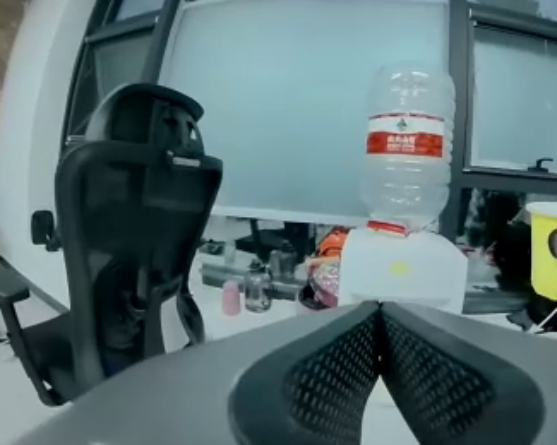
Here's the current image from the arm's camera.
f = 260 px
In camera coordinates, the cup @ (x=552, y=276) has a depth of 4.9 inches.
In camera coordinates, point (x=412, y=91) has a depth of 19.1 inches.
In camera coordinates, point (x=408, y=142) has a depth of 19.7 inches.
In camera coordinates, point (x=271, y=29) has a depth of 45.3 inches.
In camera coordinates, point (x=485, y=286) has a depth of 41.6 inches.
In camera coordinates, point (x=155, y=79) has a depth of 53.7 inches.
